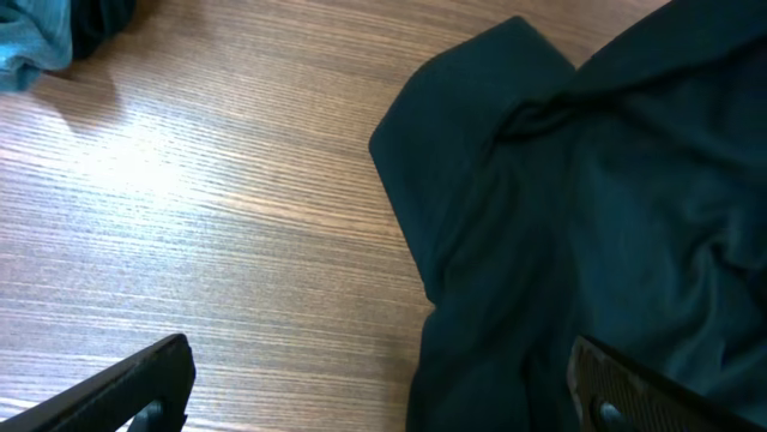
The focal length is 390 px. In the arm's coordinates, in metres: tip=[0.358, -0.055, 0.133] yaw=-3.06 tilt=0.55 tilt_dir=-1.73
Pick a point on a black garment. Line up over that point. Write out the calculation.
Black garment: at (89, 25)
Where the gripper would land: (346, 290)
Gap right in the image ≈ -0.141 m
Gap up in the image ≈ 0.141 m
Image right, in the arm's axes = (cos(yaw), sin(yaw)) = (cos(-3.06), sin(-3.06)) = (-0.997, -0.082)
Image up, in the arm's axes = (-sin(yaw), cos(yaw)) = (0.082, -0.997)
Move = gap right × image right + gap up × image up = -0.141 × (-0.997, -0.082) + 0.141 × (0.082, -0.997) = (0.152, -0.129) m
Goal = tip + move = (0.358, -0.055) + (0.152, -0.129) = (0.510, -0.184) m
Length of the move = √(0.152² + (-0.129)²) = 0.199 m
Lined up before the move (within 0.02 m)? 0.199 ≥ 0.02, so no
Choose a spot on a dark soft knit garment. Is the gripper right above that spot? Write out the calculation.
Dark soft knit garment: at (573, 179)
Where the gripper would land: (346, 290)
Gap right in the image ≈ 0.150 m
Gap up in the image ≈ 0.074 m
Image right, in the arm's axes = (cos(yaw), sin(yaw)) = (cos(-3.06), sin(-3.06)) = (-0.997, -0.082)
Image up, in the arm's axes = (-sin(yaw), cos(yaw)) = (0.082, -0.997)
Move = gap right × image right + gap up × image up = 0.150 × (-0.997, -0.082) + 0.074 × (0.082, -0.997) = (-0.143, -0.086) m
Goal = tip + move = (0.358, -0.055) + (-0.143, -0.086) = (0.215, -0.141) m
Length of the move = √((-0.143)² + (-0.086)²) = 0.167 m
Lined up (within 0.02 m)? 0.167 ≥ 0.02, so no
